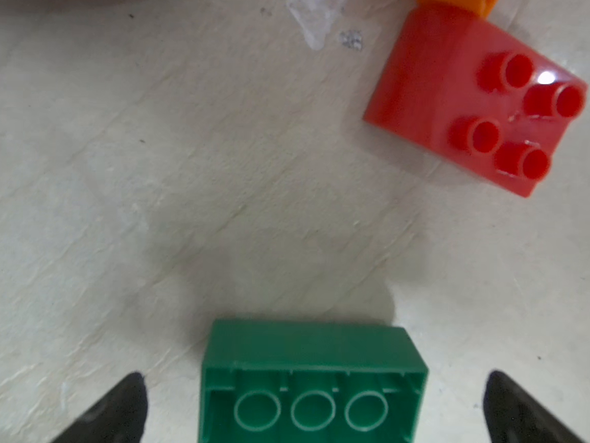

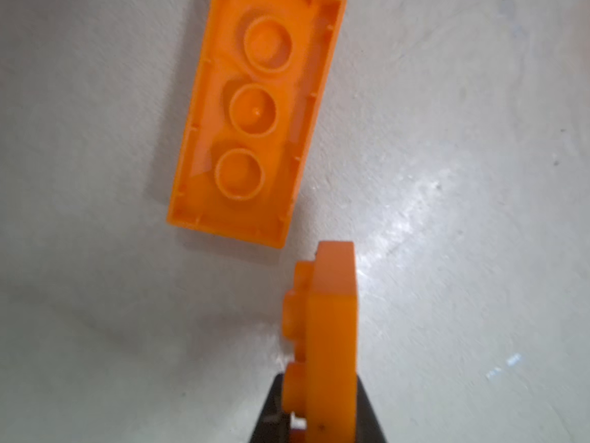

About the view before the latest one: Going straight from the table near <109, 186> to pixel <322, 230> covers 0.06 meters.
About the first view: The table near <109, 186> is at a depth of 0.10 meters.
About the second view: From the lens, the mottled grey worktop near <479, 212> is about 0.12 meters away.
